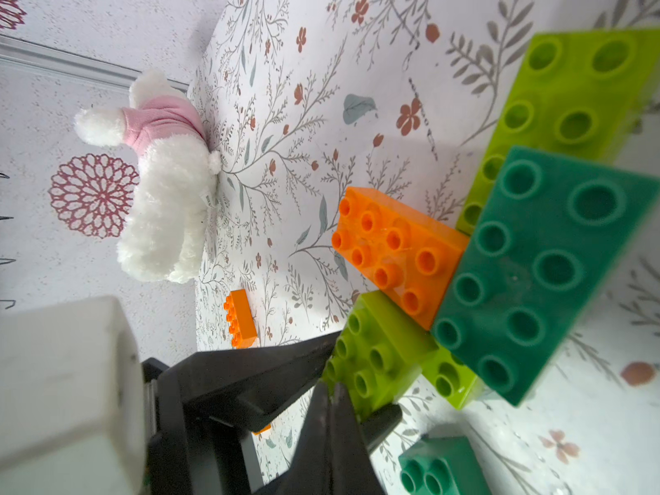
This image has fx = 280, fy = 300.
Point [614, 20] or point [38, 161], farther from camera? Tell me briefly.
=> Point [38, 161] sits farther back.
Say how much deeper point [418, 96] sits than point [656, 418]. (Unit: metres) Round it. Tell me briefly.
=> 0.06 metres more distance.
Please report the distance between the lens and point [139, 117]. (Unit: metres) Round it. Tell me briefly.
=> Close to 0.38 metres.
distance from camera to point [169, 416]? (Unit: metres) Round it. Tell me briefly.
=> Estimated at 0.10 metres.
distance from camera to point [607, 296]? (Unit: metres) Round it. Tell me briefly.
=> Maybe 0.09 metres.
